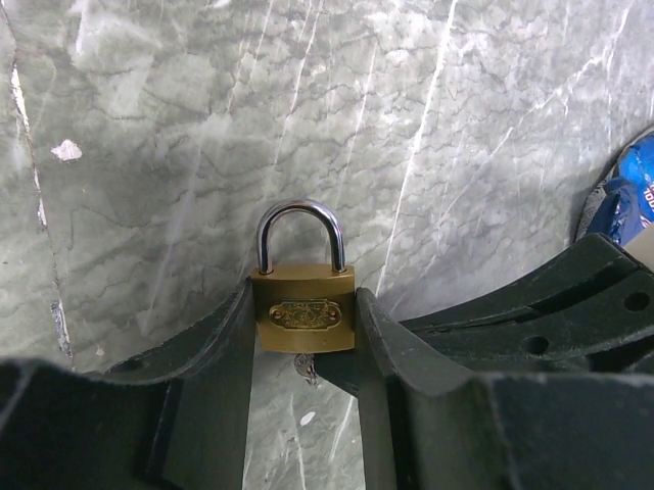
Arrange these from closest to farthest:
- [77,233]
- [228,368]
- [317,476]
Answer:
[228,368] → [77,233] → [317,476]

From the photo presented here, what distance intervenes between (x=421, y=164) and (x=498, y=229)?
0.09 m

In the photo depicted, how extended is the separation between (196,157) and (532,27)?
242 mm

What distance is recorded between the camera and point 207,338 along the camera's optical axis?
0.09 m

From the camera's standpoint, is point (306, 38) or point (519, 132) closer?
point (306, 38)

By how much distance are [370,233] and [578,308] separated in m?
0.09

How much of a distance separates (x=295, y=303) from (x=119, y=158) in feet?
0.24

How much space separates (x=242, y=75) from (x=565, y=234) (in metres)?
0.31

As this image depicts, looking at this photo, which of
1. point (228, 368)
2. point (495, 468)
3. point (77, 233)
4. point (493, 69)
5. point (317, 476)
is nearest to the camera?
point (495, 468)

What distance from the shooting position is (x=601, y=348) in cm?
12.6

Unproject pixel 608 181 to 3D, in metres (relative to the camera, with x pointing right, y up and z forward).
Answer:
(0.248, 0.058, 0.346)

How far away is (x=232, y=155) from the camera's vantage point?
0.14m

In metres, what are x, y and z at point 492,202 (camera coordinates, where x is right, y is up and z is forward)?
(0.106, 0.029, 0.254)

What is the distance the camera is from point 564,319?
13.8 cm

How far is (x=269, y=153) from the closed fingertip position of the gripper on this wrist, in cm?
5.5

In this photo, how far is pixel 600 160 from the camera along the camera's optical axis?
1.187 feet

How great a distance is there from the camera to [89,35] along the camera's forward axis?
0.11 metres

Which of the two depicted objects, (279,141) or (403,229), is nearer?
(279,141)

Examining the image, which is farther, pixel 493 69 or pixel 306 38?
pixel 493 69

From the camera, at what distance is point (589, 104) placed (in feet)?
1.07

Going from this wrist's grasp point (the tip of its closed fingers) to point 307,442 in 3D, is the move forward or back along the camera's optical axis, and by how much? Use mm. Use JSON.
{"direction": "forward", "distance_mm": 36}

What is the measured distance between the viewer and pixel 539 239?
12.04 inches

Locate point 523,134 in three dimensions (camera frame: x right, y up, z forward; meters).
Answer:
(0.134, 0.077, 0.268)

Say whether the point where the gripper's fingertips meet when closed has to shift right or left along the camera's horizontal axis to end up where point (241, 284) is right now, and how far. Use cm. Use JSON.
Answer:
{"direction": "left", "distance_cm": 2.4}

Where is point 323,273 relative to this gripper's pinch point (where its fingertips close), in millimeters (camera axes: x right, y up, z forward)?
(5, 9, -6)

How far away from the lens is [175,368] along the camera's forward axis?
7.4 centimetres

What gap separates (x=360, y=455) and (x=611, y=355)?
0.13 m
